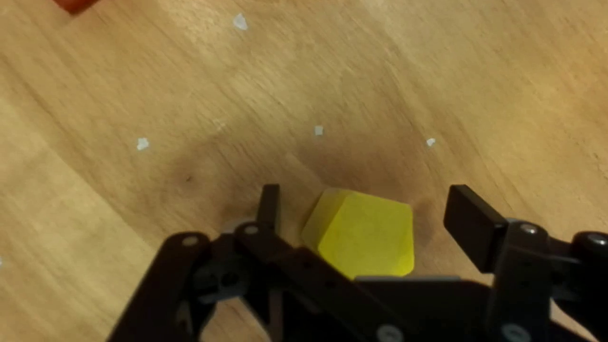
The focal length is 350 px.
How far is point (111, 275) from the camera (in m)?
0.181
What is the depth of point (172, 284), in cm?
9.0
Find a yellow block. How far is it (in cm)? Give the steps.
Position in the image: (357, 232)
Opposite edges: (306, 224), (412, 249)
Apparent size = sqrt((412 - 306)^2 + (249 - 224)^2) = 109 px
Physical size ≈ 5.8 cm
Distance = focal length * physical size / apparent size = 350 * 5.8 / 109 = 18.6 cm
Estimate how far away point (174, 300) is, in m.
0.084
